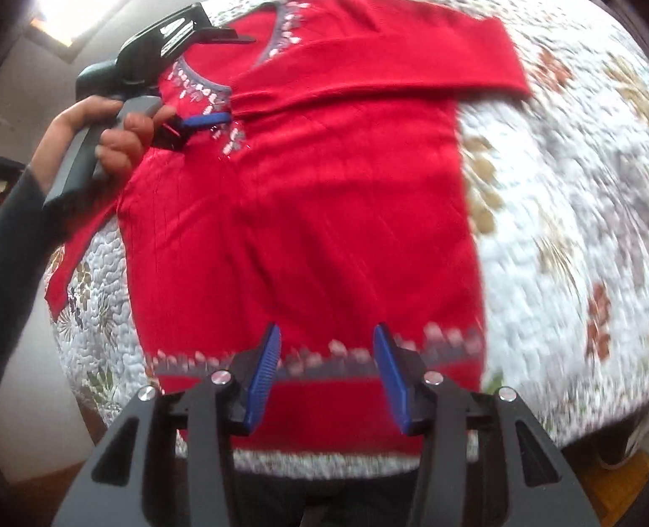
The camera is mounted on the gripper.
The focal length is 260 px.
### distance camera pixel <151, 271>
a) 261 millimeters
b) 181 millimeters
a

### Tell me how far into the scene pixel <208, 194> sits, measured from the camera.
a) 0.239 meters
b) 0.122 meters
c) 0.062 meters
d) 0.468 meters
a

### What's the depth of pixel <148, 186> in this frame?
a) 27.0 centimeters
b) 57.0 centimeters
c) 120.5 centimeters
a

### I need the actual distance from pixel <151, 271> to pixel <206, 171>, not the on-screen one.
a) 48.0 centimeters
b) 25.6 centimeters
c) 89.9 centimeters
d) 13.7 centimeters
d

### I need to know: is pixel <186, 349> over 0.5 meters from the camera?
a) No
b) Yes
a

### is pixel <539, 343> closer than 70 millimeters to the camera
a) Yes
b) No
b

